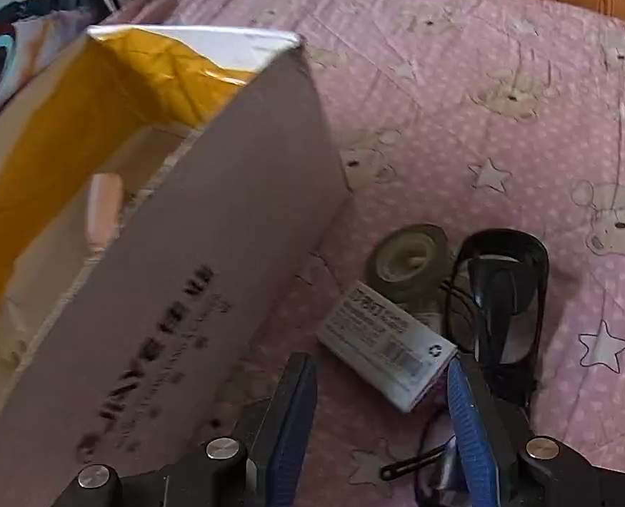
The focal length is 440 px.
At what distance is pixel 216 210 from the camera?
0.18 metres

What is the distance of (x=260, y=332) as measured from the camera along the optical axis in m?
0.25

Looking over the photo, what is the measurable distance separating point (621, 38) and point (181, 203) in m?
0.39

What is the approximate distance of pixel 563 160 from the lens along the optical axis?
0.816 feet

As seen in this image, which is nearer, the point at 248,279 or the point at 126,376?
the point at 126,376

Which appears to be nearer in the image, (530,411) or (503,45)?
(530,411)

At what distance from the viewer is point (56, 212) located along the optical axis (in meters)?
0.33

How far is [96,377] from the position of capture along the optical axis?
152mm

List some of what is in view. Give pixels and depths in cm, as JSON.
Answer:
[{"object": "white labelled rectangular carton", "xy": [392, 342], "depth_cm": 20.0}, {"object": "dull grey tape roll", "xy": [409, 257], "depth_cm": 23.2}]

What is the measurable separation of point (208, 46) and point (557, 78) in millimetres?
260

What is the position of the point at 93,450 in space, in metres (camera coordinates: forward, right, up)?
(0.159, -0.098, -0.083)

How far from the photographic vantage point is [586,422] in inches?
6.75

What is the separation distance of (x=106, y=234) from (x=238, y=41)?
16.7cm

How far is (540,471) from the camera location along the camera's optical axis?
6.4 cm

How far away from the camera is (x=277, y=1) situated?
1.489ft

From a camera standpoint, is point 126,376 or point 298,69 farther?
point 298,69

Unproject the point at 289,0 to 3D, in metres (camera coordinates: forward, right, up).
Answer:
(0.447, -0.036, 0.291)

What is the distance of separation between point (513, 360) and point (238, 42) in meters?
0.21
